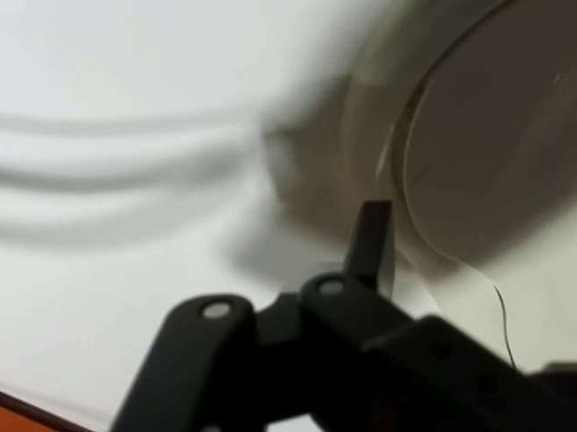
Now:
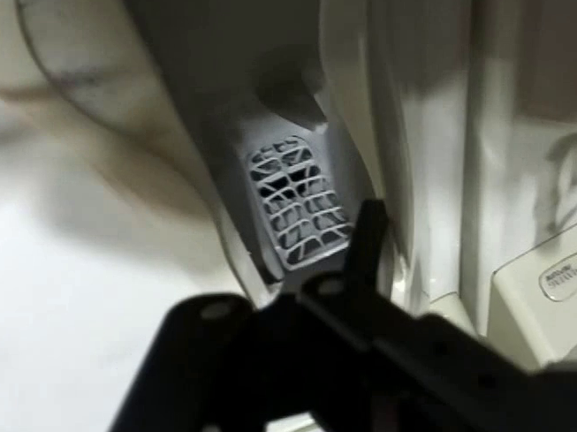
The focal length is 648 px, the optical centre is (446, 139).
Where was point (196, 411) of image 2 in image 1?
on the gripper
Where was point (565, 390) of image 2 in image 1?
on the gripper
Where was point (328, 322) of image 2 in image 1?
on the gripper
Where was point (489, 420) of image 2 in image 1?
on the gripper
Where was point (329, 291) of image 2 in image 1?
on the gripper
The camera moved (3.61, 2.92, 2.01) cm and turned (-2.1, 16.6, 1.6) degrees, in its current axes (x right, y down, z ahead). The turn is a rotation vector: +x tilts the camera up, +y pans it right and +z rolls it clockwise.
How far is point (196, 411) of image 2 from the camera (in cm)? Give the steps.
In image 1: it moves with the camera, so can't triangulate
Depth by eye ≈ 8.6 cm
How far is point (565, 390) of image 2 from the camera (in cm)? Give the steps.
In image 1: it moves with the camera, so can't triangulate
Depth by eye ≈ 8.4 cm
